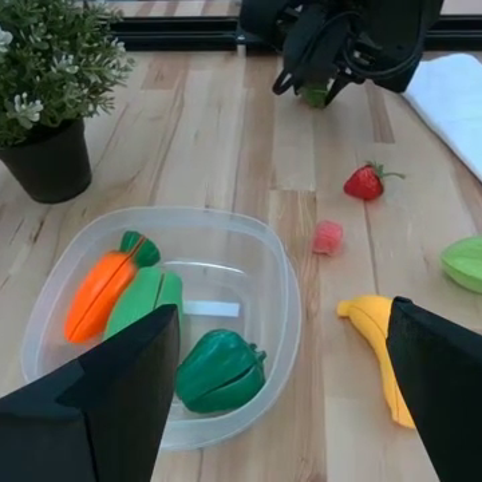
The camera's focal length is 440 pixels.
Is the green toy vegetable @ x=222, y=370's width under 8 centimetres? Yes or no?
Yes
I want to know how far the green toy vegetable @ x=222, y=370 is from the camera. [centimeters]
26
